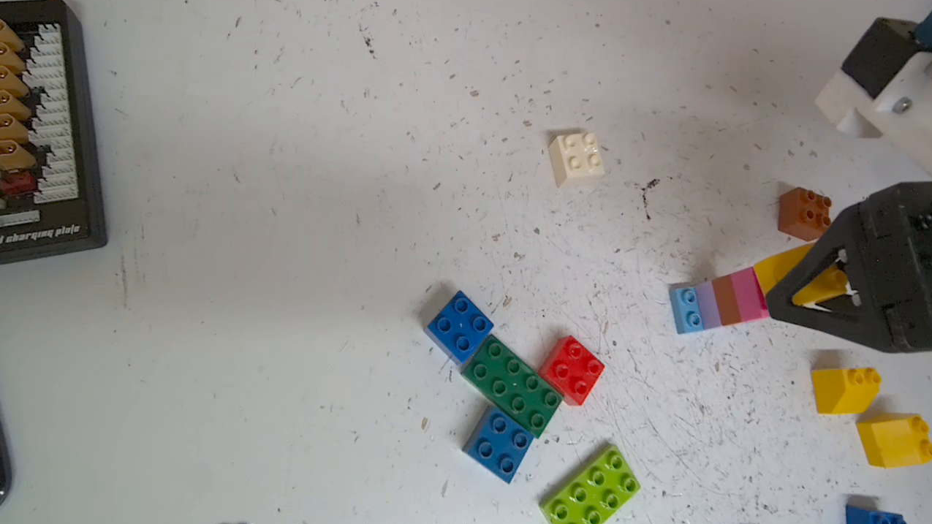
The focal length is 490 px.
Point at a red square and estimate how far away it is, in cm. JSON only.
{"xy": [571, 369], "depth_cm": 32.3}
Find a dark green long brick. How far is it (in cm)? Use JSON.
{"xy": [503, 378], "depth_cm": 31.5}
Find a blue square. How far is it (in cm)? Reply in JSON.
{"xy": [498, 445], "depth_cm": 30.2}
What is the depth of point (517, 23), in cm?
39.2
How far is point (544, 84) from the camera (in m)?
0.385
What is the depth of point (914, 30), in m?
0.237
